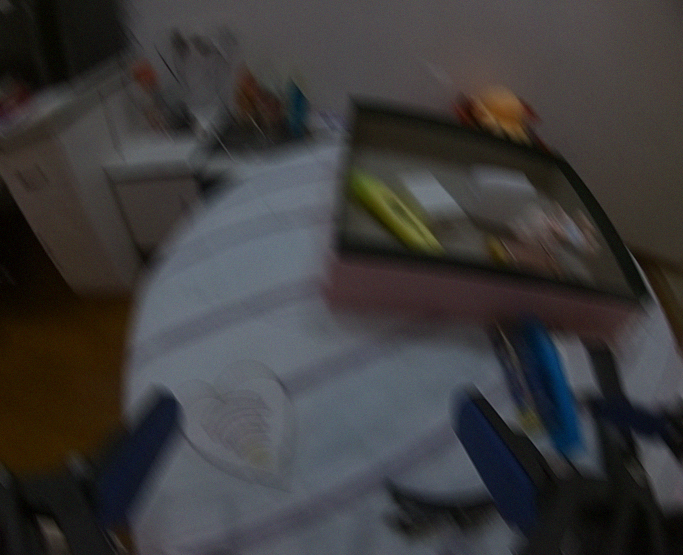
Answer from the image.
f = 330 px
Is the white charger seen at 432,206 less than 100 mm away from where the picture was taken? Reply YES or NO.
NO

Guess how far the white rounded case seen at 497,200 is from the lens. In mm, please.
273 mm

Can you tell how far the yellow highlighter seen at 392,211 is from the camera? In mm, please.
270 mm

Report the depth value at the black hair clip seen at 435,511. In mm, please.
134 mm

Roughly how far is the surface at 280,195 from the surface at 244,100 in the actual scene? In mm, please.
877 mm

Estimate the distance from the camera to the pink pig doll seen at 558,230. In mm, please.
250 mm

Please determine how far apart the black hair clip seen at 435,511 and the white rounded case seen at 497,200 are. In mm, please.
252 mm

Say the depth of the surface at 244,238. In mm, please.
252 mm

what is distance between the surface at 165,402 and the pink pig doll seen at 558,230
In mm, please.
311 mm

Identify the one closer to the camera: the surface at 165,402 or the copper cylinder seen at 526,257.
the surface at 165,402

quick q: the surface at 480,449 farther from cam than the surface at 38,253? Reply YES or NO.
NO

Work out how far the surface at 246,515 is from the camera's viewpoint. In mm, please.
129 mm

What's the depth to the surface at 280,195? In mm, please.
294 mm

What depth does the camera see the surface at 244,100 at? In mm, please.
953 mm

